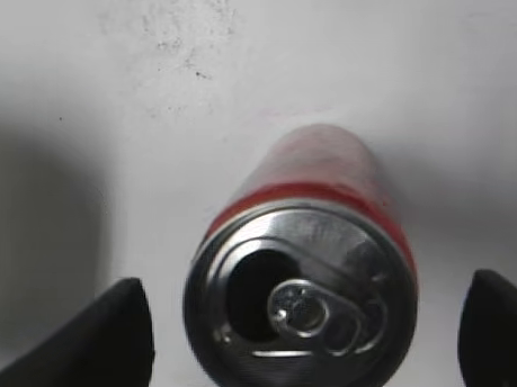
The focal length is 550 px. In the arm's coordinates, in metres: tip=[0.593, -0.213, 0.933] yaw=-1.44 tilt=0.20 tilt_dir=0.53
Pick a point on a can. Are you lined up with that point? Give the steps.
Can: pixel (302, 314)
Spot straight below the gripper: (309, 309)
Error right in the picture: about -0.002 m
Error up in the picture: about -0.001 m
Picture right, in the arm's axes = (cos(yaw), sin(yaw)) = (cos(-1.44), sin(-1.44)) = (0.130, -0.991)
Picture up, in the arm's axes = (-sin(yaw), cos(yaw)) = (0.991, 0.130)
Move = error right * picture right + error up * picture up = -0.002 * (0.130, -0.991) + (-0.001) * (0.991, 0.130) = (-0.001, 0.002) m
New position = tip + move = (0.593, -0.213) + (-0.001, 0.002) = (0.592, -0.211) m
Length of the move = sqrt((-0.001)^2 + 0.002^2) = 0.002 m
Lined up (within 0.02 m)? 0.002 < 0.02, so yes
